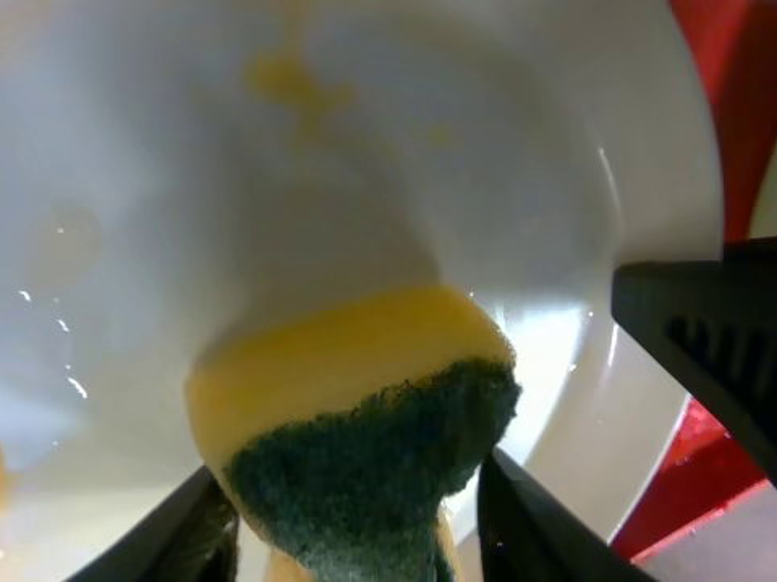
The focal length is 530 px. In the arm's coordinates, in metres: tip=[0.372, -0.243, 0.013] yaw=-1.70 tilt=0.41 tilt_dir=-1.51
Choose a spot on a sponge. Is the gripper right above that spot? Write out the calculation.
Sponge: at (361, 430)
Where the gripper would land: (357, 477)
Gap right in the image ≈ -0.006 m
Gap up in the image ≈ 0.021 m
Image right, in the arm's axes = (cos(yaw), sin(yaw)) = (cos(-1.70), sin(-1.70)) = (-0.129, -0.992)
Image up, in the arm's axes = (-sin(yaw), cos(yaw)) = (0.992, -0.129)
Move = gap right × image right + gap up × image up = -0.006 × (-0.129, -0.992) + 0.021 × (0.992, -0.129) = (0.022, 0.003) m
Goal = tip + move = (0.372, -0.243) + (0.022, 0.003) = (0.394, -0.240) m
Length of the move = √(0.022² + 0.003²) = 0.022 m
Lined up (within 0.02 m)? 0.022 ≥ 0.02, so no
